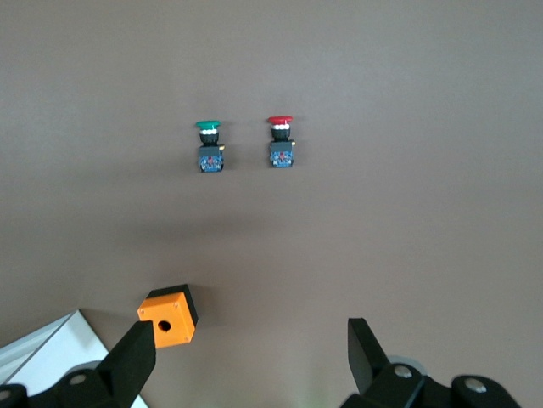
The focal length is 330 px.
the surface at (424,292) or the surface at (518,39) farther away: The surface at (424,292)
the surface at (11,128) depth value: 52.6cm
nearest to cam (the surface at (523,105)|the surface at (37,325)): The surface at (523,105)
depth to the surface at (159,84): 51.1cm
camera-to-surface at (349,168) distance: 54.7cm
